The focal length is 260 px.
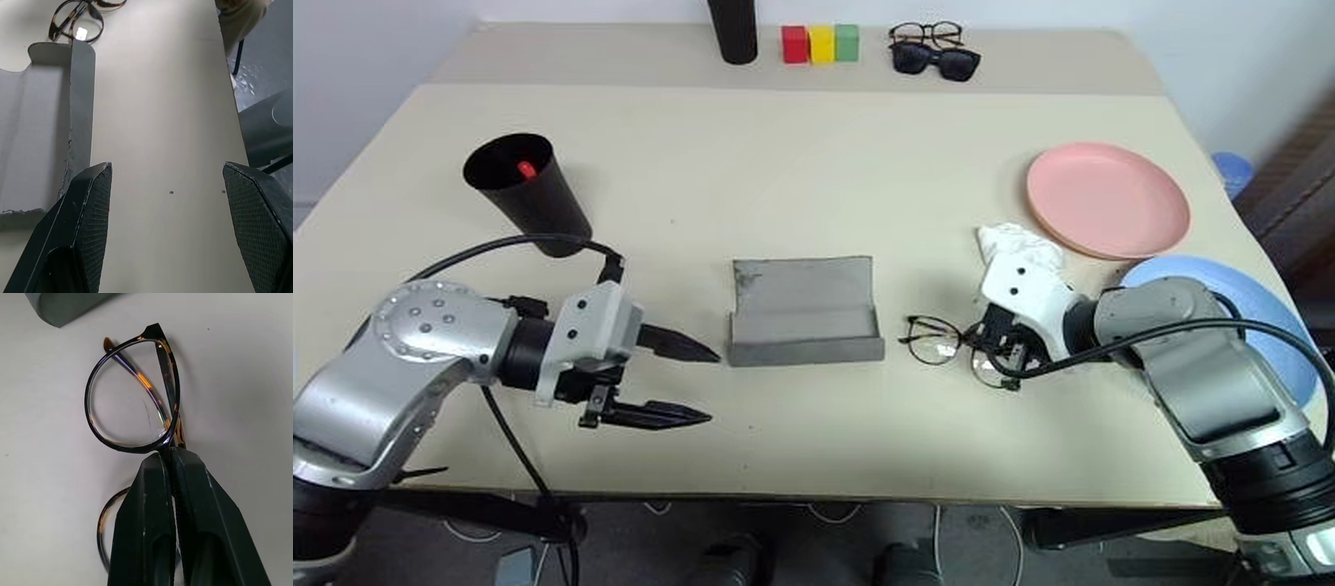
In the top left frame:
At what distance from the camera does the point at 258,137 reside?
39.7 centimetres

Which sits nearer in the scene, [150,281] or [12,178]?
[150,281]

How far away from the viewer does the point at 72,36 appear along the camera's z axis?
0.262 m

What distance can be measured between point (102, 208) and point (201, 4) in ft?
0.932

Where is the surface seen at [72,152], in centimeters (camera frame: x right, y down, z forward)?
(-4.7, 0.4, 16.1)

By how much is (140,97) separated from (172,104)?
0.093ft

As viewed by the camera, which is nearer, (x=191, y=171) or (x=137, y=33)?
(x=191, y=171)

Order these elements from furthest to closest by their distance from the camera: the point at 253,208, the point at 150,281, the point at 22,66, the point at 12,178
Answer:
1. the point at 22,66
2. the point at 12,178
3. the point at 150,281
4. the point at 253,208

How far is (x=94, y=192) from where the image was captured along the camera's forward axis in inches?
3.05

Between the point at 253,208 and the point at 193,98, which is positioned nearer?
the point at 253,208

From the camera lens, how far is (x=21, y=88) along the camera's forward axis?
0.228 m

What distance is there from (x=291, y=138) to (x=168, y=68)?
22.8cm

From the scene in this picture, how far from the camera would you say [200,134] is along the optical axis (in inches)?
7.93

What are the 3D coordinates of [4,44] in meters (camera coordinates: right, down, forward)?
(-0.145, -0.105, 0.258)

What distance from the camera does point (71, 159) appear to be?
0.158 meters

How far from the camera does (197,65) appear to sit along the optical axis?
24.0 cm

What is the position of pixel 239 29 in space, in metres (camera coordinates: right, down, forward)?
(0.359, -0.455, 0.985)

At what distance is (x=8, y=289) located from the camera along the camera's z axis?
0.175 feet

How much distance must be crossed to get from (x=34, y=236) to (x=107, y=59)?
0.690 feet

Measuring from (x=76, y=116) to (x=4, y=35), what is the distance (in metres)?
0.165

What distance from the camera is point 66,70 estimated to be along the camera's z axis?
233mm

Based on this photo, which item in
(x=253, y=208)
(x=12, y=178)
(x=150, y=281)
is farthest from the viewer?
(x=12, y=178)

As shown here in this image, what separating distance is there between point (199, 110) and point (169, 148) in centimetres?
4.6
